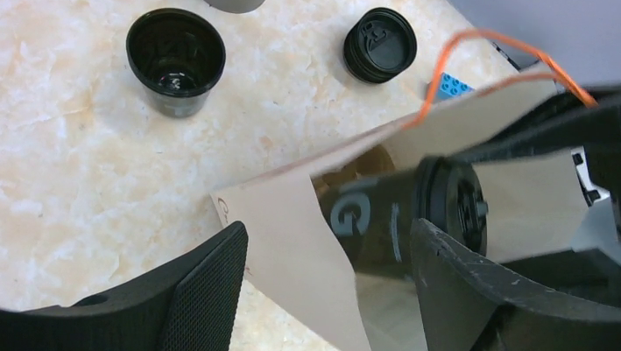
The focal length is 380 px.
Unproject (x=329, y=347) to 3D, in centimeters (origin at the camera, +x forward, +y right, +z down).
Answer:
(45.1, 2.4, 20.7)

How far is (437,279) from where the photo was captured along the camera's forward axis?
10.9cm

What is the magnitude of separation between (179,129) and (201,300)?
1.284 feet

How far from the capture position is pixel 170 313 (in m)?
0.079

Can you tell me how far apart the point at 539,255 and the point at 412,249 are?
0.468 ft

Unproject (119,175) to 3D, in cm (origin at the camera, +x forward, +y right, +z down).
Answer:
(42.4, -20.9, 0.0)

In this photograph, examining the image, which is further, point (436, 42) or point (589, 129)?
point (436, 42)

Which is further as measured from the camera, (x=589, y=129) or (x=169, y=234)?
(x=169, y=234)

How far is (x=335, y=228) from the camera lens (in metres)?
0.251

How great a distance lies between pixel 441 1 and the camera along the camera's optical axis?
2.142ft

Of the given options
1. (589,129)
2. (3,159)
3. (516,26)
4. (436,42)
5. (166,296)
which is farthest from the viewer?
(516,26)

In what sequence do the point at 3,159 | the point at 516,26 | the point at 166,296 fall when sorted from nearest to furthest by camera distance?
the point at 166,296 → the point at 3,159 → the point at 516,26

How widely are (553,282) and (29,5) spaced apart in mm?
567

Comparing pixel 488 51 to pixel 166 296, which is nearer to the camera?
pixel 166 296

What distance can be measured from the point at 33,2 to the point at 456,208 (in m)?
0.503

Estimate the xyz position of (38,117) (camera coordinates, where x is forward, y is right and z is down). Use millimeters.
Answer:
(413, -288, -61)

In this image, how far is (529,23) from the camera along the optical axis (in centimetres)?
67.0

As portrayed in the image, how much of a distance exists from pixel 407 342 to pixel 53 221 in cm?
36.9

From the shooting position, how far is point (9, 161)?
0.395 m

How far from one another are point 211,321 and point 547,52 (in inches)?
31.63

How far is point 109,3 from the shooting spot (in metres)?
0.467

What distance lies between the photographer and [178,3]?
1.623ft

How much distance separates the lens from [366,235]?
0.234 meters
